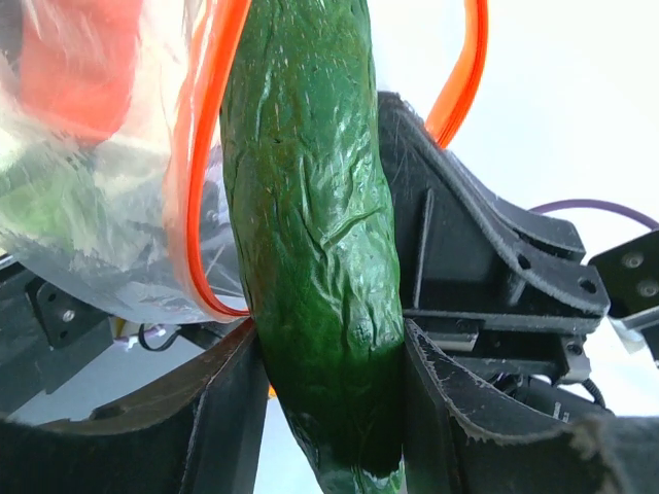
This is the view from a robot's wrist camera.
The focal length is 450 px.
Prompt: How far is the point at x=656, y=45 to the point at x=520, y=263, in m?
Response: 0.386 m

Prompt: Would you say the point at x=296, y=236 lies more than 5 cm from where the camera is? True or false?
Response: True

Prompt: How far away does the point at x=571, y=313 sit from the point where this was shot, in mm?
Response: 173 mm

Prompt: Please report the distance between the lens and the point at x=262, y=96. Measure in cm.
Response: 10.4 cm

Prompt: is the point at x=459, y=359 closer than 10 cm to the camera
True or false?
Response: False

